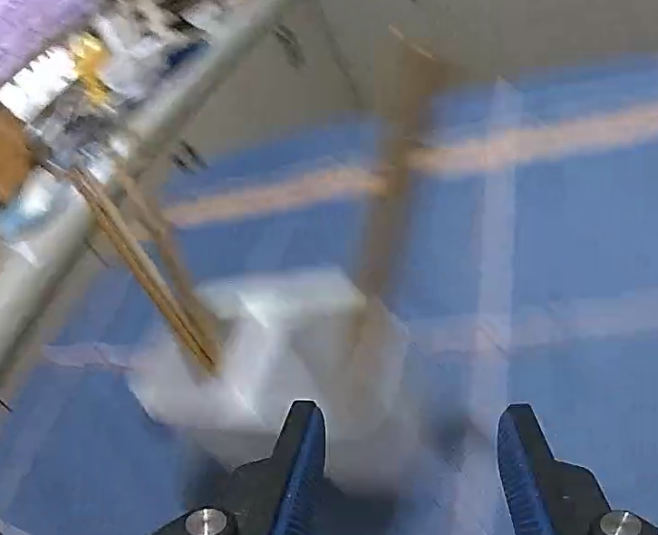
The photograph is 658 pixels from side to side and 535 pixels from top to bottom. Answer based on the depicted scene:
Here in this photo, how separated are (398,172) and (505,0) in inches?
77.15

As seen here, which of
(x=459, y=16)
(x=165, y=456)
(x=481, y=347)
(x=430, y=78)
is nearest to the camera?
(x=430, y=78)

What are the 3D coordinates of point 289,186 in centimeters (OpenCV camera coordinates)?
(-4.4, -8.8, 60.5)

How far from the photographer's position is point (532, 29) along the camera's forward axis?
188.4 cm

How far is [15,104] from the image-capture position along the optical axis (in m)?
1.445

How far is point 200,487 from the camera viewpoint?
35.6 cm

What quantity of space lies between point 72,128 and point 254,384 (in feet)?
5.178

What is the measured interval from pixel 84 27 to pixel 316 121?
0.916 meters

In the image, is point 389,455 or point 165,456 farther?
point 165,456

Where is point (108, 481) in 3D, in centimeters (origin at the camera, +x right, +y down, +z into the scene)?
(-18.2, 16.8, 40.0)

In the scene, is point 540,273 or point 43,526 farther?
point 43,526

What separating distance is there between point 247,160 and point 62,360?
13.38 inches

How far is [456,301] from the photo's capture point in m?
0.376

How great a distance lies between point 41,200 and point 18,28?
0.674 m

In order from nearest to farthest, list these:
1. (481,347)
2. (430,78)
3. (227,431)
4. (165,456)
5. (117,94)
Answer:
(430,78) < (227,431) < (481,347) < (165,456) < (117,94)

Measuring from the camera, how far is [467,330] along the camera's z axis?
0.354 m

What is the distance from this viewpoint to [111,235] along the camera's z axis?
12.95 inches

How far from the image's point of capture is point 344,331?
0.298 meters

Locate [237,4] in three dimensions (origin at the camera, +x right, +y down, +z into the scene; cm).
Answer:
(-38.4, -102.7, 200.5)

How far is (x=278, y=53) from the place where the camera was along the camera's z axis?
1750mm

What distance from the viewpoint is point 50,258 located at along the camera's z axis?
3.060ft

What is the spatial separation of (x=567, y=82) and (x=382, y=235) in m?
0.389
